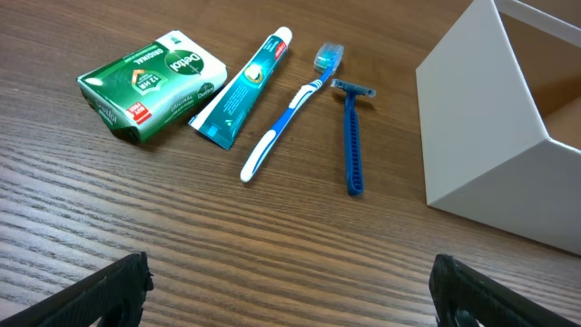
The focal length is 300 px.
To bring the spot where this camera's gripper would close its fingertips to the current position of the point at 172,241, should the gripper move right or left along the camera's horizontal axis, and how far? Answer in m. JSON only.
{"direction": "left", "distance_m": 0.072}

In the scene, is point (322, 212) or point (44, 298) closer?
point (44, 298)

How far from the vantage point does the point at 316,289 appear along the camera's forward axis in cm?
19.2

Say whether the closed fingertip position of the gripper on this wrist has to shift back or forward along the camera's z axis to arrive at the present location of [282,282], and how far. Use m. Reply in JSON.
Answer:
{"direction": "forward", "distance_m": 0.093}

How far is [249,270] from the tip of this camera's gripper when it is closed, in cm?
10.0

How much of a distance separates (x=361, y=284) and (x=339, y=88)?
0.603 ft

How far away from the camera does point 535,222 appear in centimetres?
24.2

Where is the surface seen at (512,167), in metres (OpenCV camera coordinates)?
(0.144, 0.002, 0.190)

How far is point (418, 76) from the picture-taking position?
33.9 cm

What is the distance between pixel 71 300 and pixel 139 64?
17.9 centimetres

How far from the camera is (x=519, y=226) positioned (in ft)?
0.826

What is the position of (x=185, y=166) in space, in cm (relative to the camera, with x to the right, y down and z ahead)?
(-7.5, 0.2, 20.8)

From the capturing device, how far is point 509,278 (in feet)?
0.785

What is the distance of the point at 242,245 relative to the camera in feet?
0.631

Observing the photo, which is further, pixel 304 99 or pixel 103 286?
pixel 304 99

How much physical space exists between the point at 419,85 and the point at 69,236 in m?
0.340

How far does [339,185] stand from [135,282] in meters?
0.173

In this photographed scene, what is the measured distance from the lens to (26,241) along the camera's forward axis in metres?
0.160

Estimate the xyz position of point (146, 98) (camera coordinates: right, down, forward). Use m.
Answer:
(-0.095, -0.043, 0.193)

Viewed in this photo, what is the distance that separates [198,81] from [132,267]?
16.0 centimetres

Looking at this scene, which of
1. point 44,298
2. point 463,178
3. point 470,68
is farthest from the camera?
point 470,68

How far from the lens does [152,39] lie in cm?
25.9

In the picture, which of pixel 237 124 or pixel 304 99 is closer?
pixel 237 124

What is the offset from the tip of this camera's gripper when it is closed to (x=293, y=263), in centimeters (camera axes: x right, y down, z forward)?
(0.2, 3.3, 10.1)

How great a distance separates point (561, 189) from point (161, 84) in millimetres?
284

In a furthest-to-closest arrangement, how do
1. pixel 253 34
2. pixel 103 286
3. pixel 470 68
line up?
pixel 253 34
pixel 470 68
pixel 103 286

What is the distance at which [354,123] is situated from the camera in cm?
26.5
